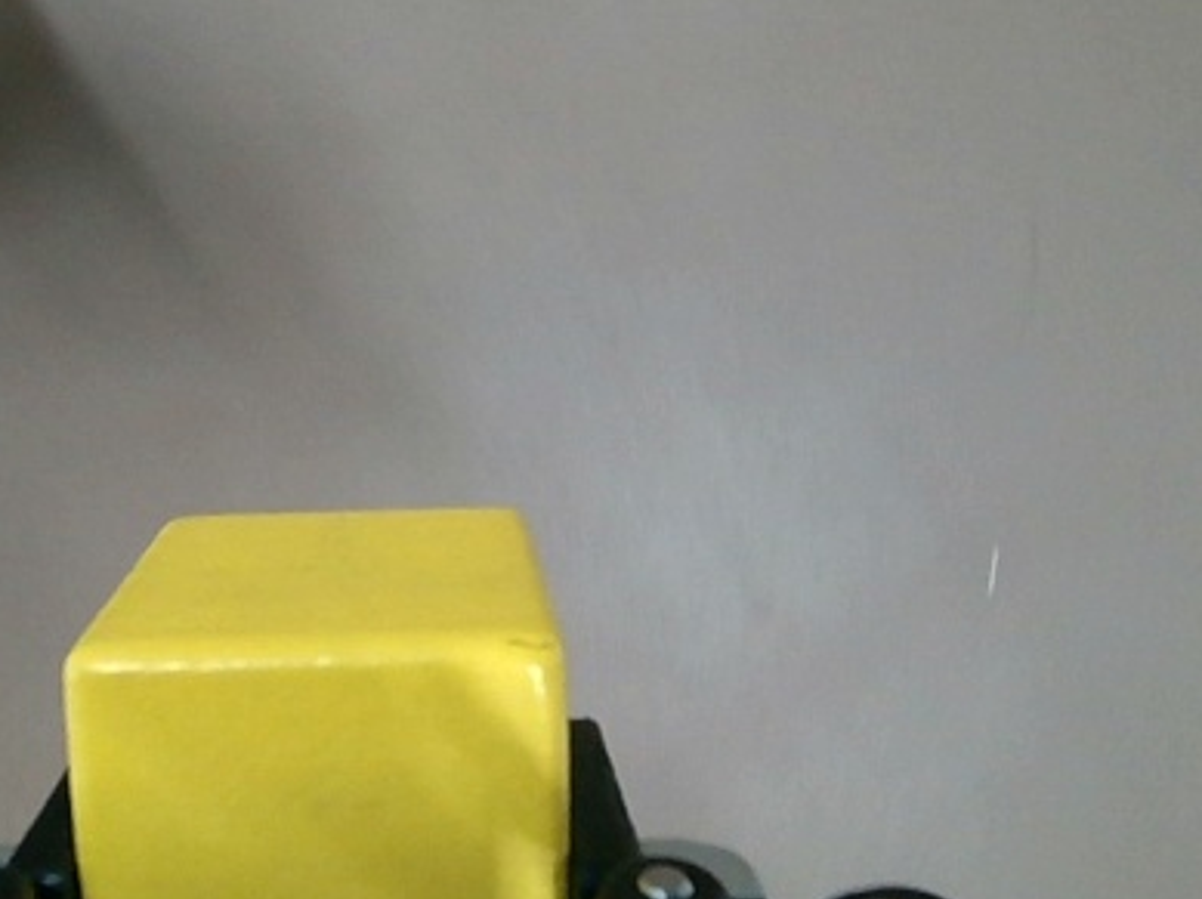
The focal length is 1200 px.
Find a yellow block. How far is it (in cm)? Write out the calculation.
Pixel: (316, 705)
Endpoints: (74, 803), (565, 791)
Apparent span = √((565 − 74)² + (803 − 791)²) = 491 px
Physical span ≈ 4.9 cm
Depth = focal length × physical span ÷ apparent span = 1200 × 4.9 ÷ 491 = 12.0 cm
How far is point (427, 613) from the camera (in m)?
0.127
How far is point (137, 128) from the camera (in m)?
0.379
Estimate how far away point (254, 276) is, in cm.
38.3
